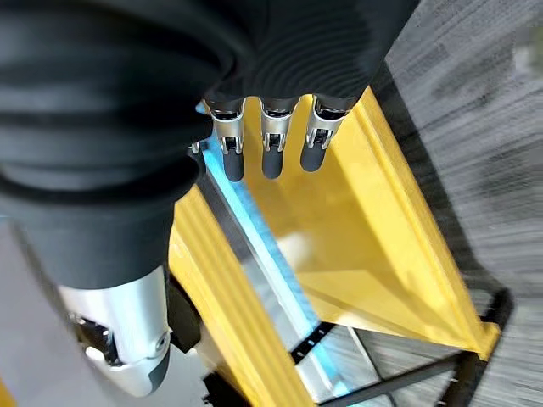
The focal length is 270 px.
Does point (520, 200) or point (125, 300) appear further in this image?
point (520, 200)

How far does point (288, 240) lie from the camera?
73.1 centimetres

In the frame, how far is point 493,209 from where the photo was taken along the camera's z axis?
49.5 cm

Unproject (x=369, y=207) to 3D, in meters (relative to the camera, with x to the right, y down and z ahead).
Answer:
(0.190, -0.017, 0.459)

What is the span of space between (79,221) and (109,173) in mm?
12

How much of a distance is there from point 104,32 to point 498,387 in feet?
3.28

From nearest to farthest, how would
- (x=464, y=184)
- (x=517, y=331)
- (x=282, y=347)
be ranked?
(x=282, y=347) < (x=464, y=184) < (x=517, y=331)

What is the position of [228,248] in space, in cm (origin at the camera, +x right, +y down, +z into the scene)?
(-2.7, 2.9, 24.7)

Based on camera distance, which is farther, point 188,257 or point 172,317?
point 172,317

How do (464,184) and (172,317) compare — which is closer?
(172,317)

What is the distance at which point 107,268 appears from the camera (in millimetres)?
66

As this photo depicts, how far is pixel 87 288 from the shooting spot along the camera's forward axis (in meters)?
0.07

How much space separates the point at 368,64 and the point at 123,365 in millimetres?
122

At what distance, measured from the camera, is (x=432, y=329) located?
48.5cm

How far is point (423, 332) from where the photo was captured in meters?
0.51

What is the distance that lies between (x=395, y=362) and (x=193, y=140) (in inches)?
44.16

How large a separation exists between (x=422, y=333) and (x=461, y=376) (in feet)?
0.31

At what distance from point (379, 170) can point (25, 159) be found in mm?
430

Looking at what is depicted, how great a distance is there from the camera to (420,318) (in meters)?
0.49

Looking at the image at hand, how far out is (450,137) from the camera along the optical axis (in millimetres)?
495

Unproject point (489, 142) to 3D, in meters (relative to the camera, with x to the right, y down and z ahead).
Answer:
(0.391, -0.126, 0.454)

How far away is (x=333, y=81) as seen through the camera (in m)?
0.08

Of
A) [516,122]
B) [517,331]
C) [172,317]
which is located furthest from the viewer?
[517,331]
